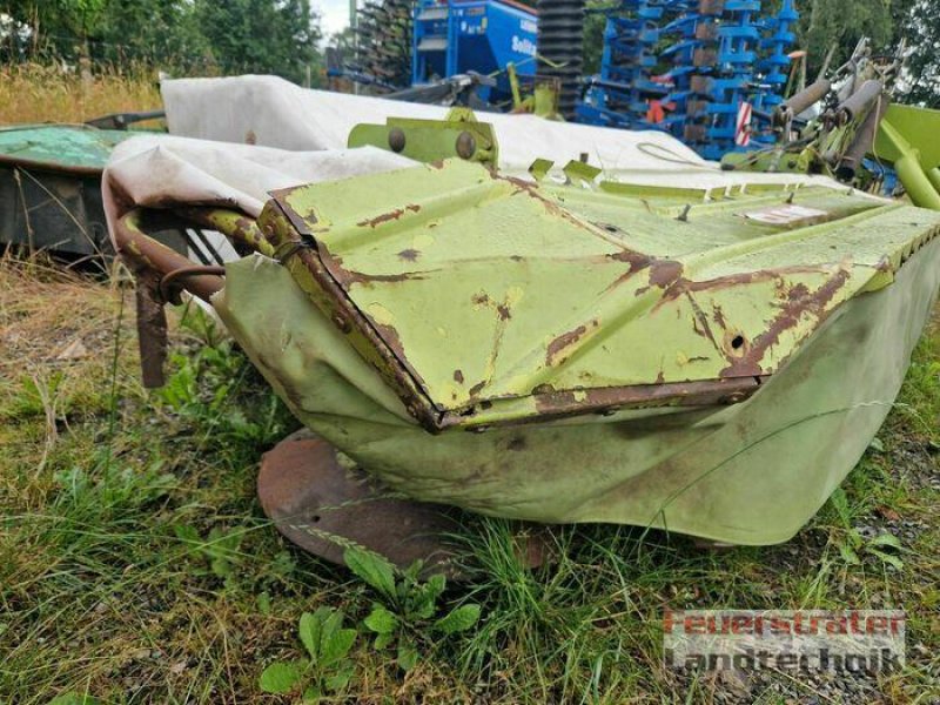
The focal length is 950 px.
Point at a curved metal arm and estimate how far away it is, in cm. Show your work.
Pixel: (174, 272)
Edge pixels: (143, 384), (209, 208)
Span in pixels = √((209 − 143)² + (384 − 208)²) = 188 px
Actual span ≈ 32.7 cm
Distance = focal length × actual span ÷ span in pixels = 950 × 32.7 ÷ 188 = 165.2 cm
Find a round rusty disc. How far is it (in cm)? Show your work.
Pixel: (349, 508)
Edge pixels: (260, 472), (452, 552)
Span in pixels = √((452 − 260)² + (552 − 472)²) = 208 px
Actual span ≈ 39.3 cm
Distance = focal length × actual span ÷ span in pixels = 950 × 39.3 ÷ 208 = 179.5 cm
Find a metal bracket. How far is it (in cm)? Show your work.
Pixel: (432, 138)
Edge pixels: (349, 134), (495, 141)
Span in pixels = √((495 − 349)² + (141 − 134)²) = 146 px
Actual span ≈ 34.7 cm
Distance = focal length × actual span ÷ span in pixels = 950 × 34.7 ÷ 146 = 225.8 cm
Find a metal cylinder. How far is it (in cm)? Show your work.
Pixel: (861, 141)
Edge pixels: (841, 179), (886, 96)
Span in pixels = √((886 − 841)² + (179 − 96)²) = 94 px
Actual span ≈ 34.3 cm
Distance = focal length × actual span ÷ span in pixels = 950 × 34.3 ÷ 94 = 346.6 cm
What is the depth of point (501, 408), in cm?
133.5
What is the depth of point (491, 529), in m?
1.68
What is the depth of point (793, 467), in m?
1.77
